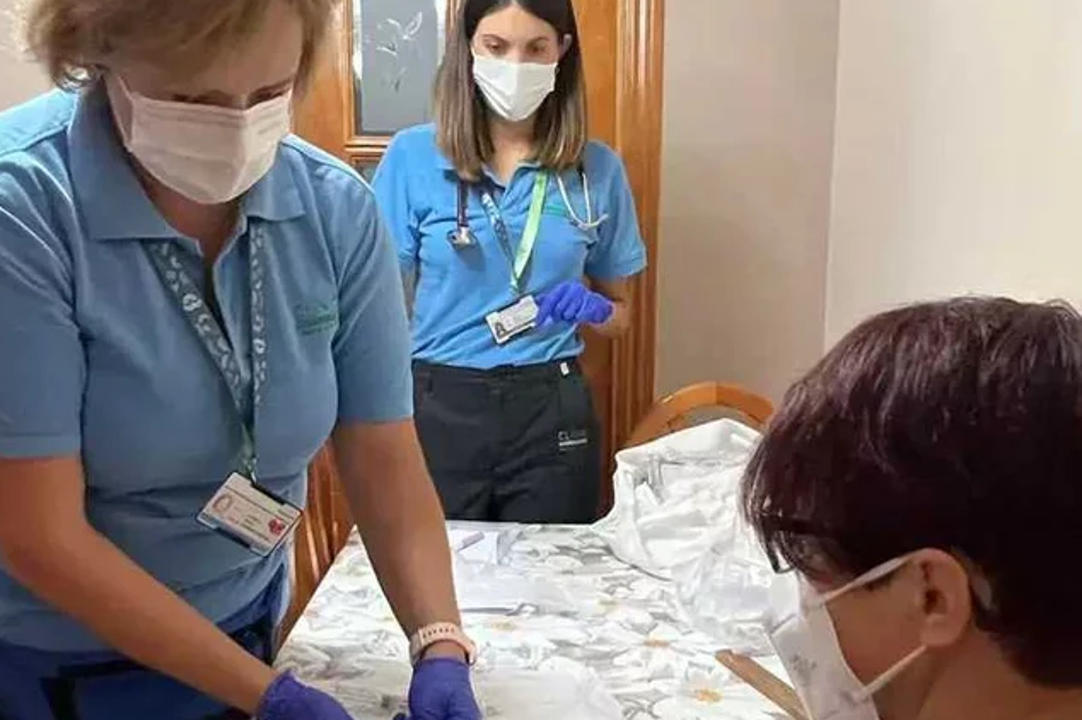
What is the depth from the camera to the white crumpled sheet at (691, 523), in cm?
187.1
